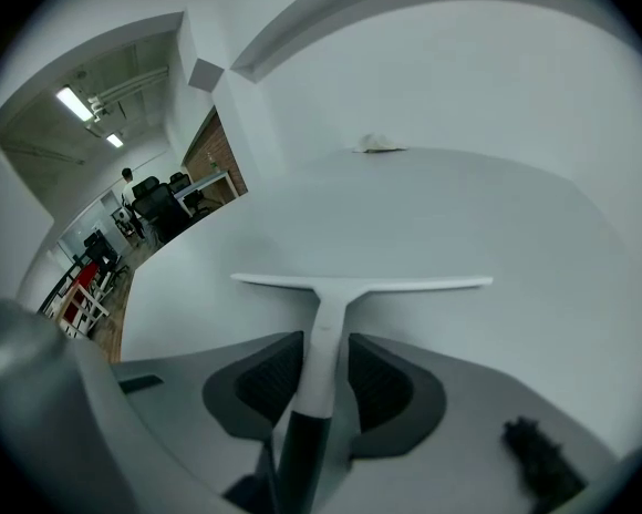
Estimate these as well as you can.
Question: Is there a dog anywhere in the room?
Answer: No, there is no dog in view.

Question: Given 8 cm, is the squeegee @ (327, 299) nearer the camera than that?
Answer: No.

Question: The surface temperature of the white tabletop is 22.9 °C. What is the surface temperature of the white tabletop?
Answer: 22.9 °C

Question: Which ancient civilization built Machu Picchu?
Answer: Machu Picchu was built by the Inca in the 15th century.

Question: Find the real distance, not the image one, between point (358, 247) and the squeegee @ (327, 299). No need to be exact. Use a full sentence.
Answer: The actual distance between point (358, 247) and the squeegee @ (327, 299) is close to 9 cm.

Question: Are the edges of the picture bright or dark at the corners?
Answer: The corners are dark, as often happens with a very wide fisheye view.

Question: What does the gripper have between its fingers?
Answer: A T-shaped white tool with a dark handle end

Question: If you measured from the camera, would point (373, 194) or point (272, 380) be closer? Use a full sentence.
Answer: Of point (373, 194) and point (272, 380), the one in front from the camera's view is point (272, 380).

Question: Distance from point (257, 163) to point (391, 295)? No need to be exact. Use a full sentence.
Answer: In the real scene, point (391, 295) and point (257, 163) are separated by 132 cm, point to point.

